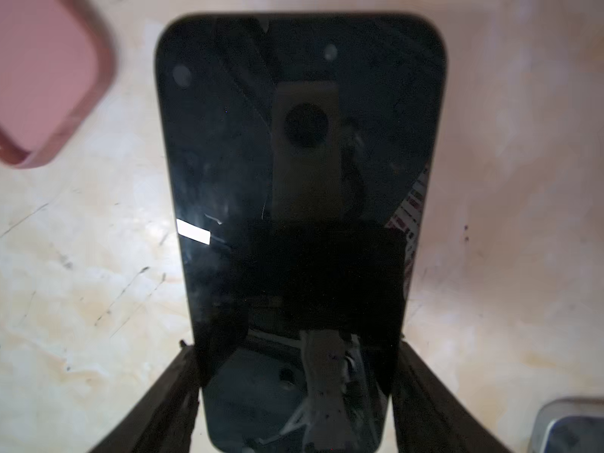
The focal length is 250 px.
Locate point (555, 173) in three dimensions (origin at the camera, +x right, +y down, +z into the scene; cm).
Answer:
(11.1, -2.2, 11.3)

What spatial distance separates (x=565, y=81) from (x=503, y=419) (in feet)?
0.541

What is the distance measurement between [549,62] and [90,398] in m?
0.294

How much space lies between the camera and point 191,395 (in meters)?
0.075

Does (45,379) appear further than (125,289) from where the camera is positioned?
Yes

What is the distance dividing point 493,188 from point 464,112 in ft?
0.114

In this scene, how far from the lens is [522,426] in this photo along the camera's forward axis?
0.151m

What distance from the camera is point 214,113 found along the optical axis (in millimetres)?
61

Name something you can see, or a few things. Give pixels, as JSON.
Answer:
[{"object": "bare black phone", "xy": [301, 157]}]

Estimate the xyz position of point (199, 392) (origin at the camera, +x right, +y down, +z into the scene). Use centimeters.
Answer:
(-2.8, 4.3, 7.0)

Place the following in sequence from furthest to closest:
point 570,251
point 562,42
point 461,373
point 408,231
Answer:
point 461,373
point 570,251
point 562,42
point 408,231

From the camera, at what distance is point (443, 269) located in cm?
12.7

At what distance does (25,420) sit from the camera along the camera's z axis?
6.70 inches

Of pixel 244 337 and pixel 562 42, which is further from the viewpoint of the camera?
pixel 562 42

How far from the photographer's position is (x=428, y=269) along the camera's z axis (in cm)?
12.7

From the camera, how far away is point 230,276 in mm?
72

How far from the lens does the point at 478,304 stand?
0.131 m

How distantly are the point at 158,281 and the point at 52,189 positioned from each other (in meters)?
0.069
